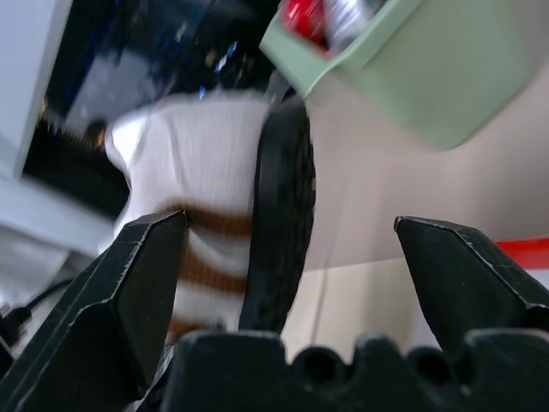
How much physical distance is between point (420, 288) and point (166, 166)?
8.0cm

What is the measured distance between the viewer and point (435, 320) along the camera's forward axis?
0.276 ft

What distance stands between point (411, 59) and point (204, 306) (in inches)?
8.99

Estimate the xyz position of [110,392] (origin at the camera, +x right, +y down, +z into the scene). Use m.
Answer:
(-0.030, 0.034, 0.062)

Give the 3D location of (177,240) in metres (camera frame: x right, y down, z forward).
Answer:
(-0.025, 0.009, 0.092)

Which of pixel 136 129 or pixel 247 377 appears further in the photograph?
pixel 136 129

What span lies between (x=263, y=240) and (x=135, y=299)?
0.043 meters

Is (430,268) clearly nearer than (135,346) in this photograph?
No

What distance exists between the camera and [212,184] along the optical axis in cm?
9.8

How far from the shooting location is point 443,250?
0.263 ft

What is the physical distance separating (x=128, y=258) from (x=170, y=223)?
0.023m

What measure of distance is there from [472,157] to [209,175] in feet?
0.812

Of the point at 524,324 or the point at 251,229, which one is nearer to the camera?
the point at 524,324

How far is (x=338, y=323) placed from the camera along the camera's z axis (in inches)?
11.54

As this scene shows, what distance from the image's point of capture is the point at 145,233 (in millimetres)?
73

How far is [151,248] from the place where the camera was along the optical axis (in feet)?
0.236

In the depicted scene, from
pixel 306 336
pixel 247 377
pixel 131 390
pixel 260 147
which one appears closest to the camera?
pixel 247 377

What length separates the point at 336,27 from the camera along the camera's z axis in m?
0.334

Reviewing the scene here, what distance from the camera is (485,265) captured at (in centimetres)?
6.7

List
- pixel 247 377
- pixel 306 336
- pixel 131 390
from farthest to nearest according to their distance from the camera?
pixel 306 336
pixel 131 390
pixel 247 377

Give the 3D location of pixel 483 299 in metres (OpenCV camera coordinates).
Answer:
(0.042, 0.018, 0.067)

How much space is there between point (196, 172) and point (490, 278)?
7.6 cm

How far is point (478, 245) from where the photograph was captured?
2.86 inches
